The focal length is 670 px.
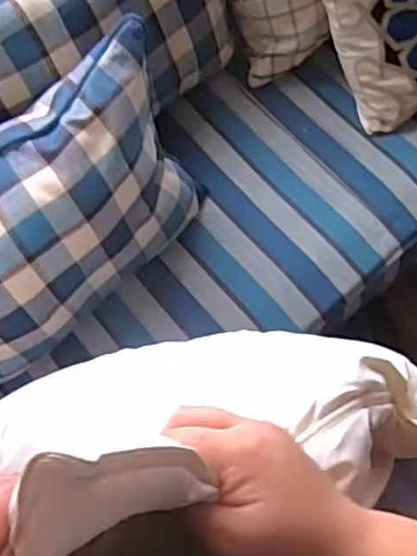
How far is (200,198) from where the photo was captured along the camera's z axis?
115.9 cm

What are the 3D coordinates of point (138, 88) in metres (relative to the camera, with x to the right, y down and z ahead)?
(-0.093, -0.252, 0.899)

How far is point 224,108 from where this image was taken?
4.131 ft

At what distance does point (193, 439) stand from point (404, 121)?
3.236ft

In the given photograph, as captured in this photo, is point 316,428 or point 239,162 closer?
point 316,428

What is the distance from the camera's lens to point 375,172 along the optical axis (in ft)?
3.924

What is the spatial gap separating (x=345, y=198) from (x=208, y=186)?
243 mm

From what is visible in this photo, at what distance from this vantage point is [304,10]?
1141 mm

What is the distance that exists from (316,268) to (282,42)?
41.1 cm

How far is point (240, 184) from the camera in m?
1.191

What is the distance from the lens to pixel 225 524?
330mm

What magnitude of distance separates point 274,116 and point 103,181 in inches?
18.85

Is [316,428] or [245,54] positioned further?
[245,54]

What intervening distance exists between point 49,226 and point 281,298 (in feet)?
1.337

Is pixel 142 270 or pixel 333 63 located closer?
pixel 142 270

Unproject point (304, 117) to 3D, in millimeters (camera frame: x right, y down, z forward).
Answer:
(180, -299, 1252)

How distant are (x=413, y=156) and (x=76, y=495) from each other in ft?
3.468

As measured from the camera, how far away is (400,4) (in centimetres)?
105.8

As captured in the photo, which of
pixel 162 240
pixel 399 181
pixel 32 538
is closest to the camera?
pixel 32 538

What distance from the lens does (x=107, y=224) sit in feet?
3.038

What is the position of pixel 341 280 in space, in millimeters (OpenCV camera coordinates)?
(222, 3, 1117)

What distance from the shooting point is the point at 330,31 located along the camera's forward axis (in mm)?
1155

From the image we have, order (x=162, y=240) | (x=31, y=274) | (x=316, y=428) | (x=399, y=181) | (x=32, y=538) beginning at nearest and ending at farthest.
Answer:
(x=32, y=538) < (x=316, y=428) < (x=31, y=274) < (x=162, y=240) < (x=399, y=181)
